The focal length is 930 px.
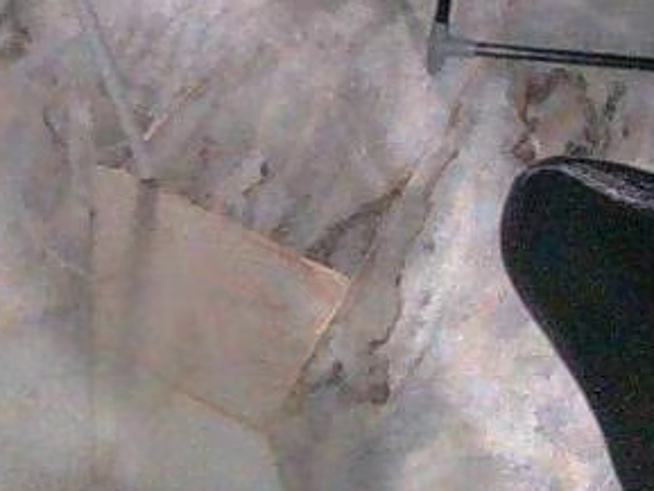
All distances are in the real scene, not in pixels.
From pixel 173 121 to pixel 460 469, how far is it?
50.6 cm

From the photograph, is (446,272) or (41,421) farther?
(446,272)

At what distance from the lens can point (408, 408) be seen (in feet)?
2.976

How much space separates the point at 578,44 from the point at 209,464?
2.427 ft

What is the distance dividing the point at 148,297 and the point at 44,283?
4.36 inches

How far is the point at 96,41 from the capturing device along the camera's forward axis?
0.935m

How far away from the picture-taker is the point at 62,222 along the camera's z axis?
3.238ft

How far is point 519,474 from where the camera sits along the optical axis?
88.3cm

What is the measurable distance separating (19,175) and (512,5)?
700 millimetres

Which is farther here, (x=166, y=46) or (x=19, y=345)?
(x=166, y=46)

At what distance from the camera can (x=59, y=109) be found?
1084 millimetres

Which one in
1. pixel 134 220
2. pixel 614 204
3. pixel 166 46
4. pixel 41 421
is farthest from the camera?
pixel 166 46

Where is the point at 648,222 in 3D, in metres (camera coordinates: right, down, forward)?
(0.029, -0.002, 0.088)

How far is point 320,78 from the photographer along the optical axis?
1.157 meters

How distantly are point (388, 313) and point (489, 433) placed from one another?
149mm

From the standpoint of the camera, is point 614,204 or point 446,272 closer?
point 614,204

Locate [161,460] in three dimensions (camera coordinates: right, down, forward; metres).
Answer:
(-0.152, 0.195, 0.855)

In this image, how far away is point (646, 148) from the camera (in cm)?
113.6

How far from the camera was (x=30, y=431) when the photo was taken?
33.67 inches

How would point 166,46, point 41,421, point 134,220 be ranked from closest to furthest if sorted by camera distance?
point 41,421 < point 134,220 < point 166,46

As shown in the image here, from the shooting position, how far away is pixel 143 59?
1150 mm

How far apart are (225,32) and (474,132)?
346 mm

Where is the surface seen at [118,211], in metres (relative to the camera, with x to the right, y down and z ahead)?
(-0.229, -0.037, 1.002)
